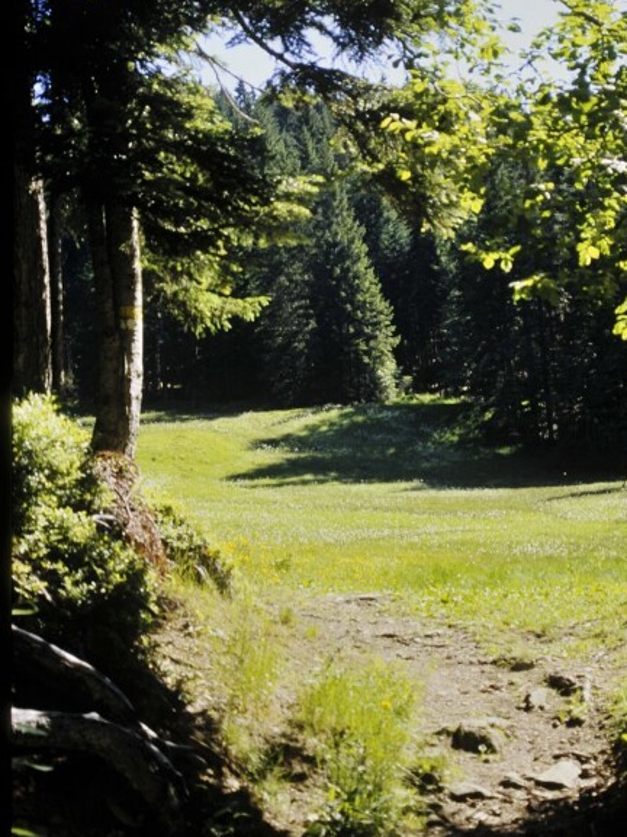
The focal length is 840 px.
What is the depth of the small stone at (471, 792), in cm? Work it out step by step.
Edge pixels: (448, 794), (493, 794)
Actual size ≈ 33.0 cm
Size in the image = 493 - 448 = 45 px
Distance from the camera = focal length * actual size / size in the image = 840 * 33.0 / 45 = 616.0 cm
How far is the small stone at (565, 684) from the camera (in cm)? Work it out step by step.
Edge pixels: (544, 679), (582, 690)
Actual size ≈ 38.2 cm
Size in the image = sqrt((582 - 544)^2 + (690 - 679)^2) = 40 px
Distance from the camera = focal length * actual size / size in the image = 840 * 38.2 / 40 = 802.2 cm
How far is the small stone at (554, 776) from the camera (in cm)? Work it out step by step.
Edge pixels: (533, 775), (580, 774)
Actual size ≈ 35.9 cm
Size in the image = sqrt((580 - 533)^2 + (775 - 774)^2) = 47 px
Distance from the camera = focal length * actual size / size in the image = 840 * 35.9 / 47 = 641.6 cm
